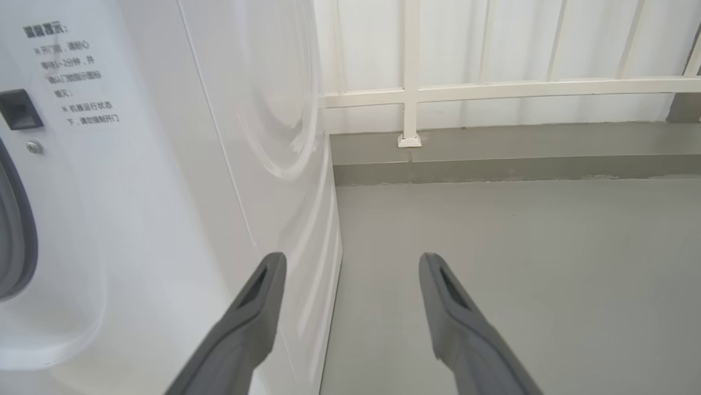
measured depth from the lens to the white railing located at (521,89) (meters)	1.090
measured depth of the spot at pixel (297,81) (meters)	0.435
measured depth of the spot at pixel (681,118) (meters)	1.181
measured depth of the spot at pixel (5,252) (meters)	0.246
